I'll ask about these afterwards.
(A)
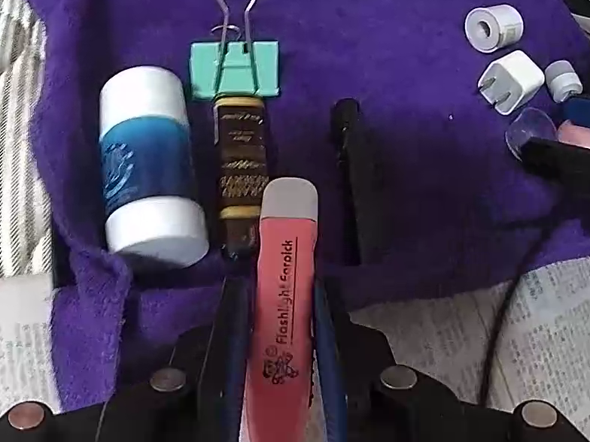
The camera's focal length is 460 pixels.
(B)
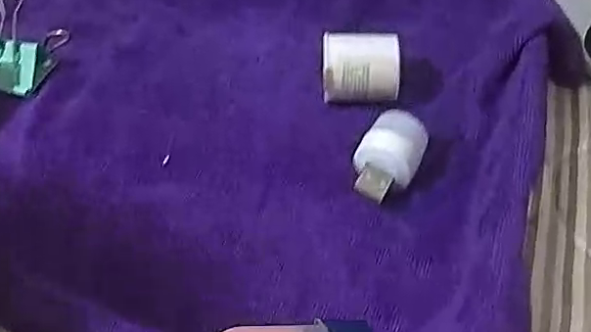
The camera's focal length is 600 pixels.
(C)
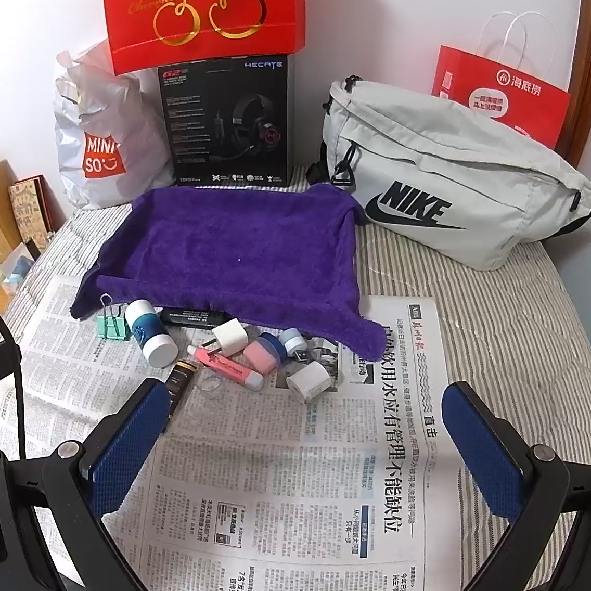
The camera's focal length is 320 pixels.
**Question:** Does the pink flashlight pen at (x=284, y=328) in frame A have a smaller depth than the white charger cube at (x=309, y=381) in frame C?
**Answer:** Yes

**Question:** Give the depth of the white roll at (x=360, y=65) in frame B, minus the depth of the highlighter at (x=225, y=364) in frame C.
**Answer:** -6.1 centimeters

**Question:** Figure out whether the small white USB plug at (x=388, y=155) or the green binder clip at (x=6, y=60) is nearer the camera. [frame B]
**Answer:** The small white USB plug

